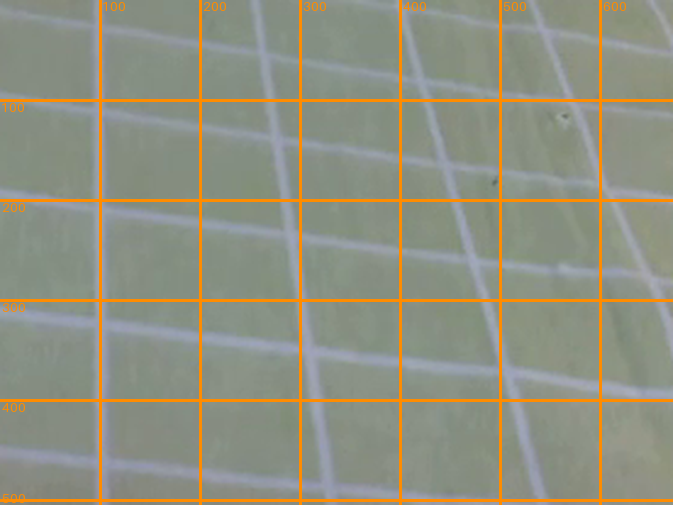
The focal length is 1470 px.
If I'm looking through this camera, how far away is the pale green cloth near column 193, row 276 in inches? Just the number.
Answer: 14.2
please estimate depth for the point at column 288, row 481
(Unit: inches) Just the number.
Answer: 12.6
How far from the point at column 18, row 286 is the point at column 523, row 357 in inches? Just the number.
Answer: 5.1
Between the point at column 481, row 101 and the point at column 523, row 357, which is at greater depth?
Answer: point at column 481, row 101
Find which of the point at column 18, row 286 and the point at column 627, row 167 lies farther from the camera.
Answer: point at column 627, row 167
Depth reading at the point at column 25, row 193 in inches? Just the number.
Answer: 14.3
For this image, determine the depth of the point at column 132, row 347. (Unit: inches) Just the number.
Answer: 13.2
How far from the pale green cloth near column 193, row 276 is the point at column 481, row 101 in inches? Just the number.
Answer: 5.5
